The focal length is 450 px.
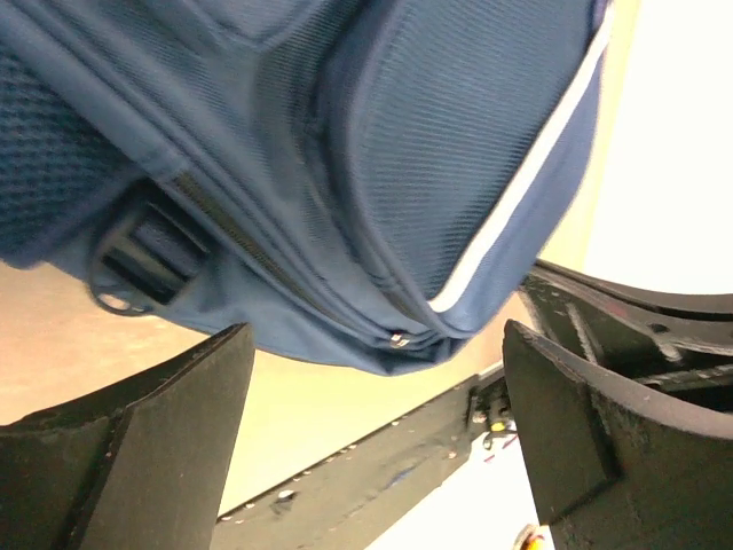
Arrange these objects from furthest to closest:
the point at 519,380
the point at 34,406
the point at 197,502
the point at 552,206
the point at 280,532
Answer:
the point at 280,532, the point at 552,206, the point at 34,406, the point at 519,380, the point at 197,502

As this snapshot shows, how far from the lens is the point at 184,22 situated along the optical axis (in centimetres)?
10.2

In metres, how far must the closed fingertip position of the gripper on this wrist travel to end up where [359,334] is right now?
0.053

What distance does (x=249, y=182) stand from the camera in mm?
129

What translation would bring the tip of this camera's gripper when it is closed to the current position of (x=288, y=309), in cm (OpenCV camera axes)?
(-3.5, -0.5, 3.0)

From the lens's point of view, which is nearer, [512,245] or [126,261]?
[126,261]

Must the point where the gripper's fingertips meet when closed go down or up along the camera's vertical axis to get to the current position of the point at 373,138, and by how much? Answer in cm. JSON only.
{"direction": "up", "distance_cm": 6.2}

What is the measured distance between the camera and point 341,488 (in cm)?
35.1

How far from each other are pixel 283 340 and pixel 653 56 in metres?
0.740

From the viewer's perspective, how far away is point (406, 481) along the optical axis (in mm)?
428

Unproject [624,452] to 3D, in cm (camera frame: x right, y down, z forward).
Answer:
(4.2, 2.9, 7.4)

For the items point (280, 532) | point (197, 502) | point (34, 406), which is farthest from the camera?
point (280, 532)

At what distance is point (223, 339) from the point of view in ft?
0.410

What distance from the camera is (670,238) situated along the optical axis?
2.177ft

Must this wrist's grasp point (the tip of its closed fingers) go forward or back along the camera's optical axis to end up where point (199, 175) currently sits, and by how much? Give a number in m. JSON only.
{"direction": "back", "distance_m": 0.027}

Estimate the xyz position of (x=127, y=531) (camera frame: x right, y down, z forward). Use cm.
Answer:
(-4.3, 4.5, 7.8)

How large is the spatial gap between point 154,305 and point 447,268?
4.30 inches

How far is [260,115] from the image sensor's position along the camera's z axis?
125 mm

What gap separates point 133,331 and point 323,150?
0.421 feet

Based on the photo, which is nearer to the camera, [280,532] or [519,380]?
[519,380]

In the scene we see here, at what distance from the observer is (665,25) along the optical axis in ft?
2.113

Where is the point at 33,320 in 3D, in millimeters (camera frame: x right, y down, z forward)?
(-129, 17, 169)

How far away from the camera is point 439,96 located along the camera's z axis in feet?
0.506

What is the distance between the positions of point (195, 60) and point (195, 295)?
78 mm

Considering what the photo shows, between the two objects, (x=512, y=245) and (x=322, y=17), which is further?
(x=512, y=245)

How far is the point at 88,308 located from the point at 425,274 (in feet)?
0.453

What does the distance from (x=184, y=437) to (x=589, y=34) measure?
0.255 meters
